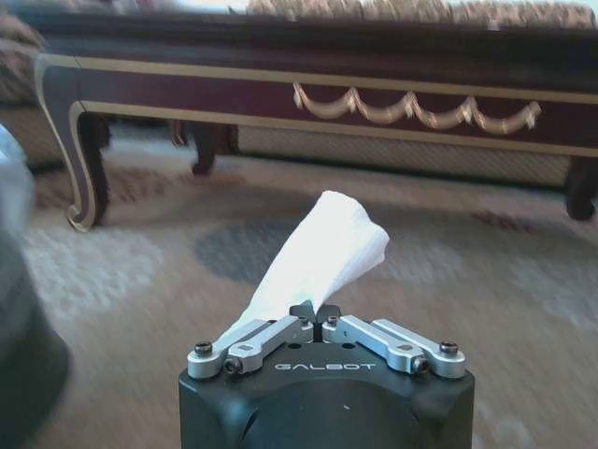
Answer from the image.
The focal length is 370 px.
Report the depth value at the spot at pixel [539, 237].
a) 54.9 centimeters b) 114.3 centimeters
b)
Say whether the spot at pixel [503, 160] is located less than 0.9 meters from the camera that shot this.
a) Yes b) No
b)
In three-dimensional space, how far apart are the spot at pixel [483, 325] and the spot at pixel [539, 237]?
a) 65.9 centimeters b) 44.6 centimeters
a)
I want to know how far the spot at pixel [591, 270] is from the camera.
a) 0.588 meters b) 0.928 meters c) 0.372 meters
b)
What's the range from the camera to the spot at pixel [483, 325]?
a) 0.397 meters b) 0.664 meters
b)
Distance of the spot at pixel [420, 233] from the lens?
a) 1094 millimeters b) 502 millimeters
a)
